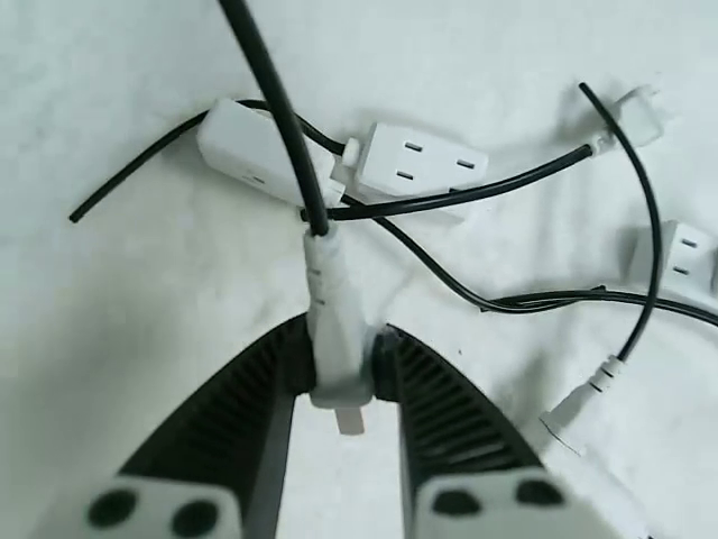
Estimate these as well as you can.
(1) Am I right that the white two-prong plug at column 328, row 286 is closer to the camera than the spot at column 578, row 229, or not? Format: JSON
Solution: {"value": true}
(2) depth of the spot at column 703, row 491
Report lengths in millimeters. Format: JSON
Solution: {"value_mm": 215}
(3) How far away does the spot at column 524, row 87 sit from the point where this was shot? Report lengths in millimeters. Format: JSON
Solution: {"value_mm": 229}
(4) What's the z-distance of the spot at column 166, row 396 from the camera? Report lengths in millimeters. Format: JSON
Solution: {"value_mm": 205}
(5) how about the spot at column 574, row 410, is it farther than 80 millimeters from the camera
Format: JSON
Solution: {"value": true}
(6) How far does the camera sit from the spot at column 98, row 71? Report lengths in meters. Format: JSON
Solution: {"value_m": 0.222}
